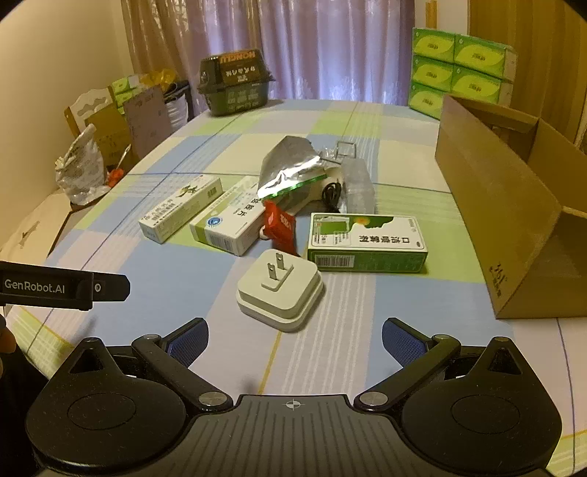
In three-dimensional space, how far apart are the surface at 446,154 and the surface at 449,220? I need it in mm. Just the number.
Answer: 132
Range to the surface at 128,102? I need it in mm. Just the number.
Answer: 936
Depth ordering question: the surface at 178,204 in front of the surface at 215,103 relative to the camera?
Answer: yes
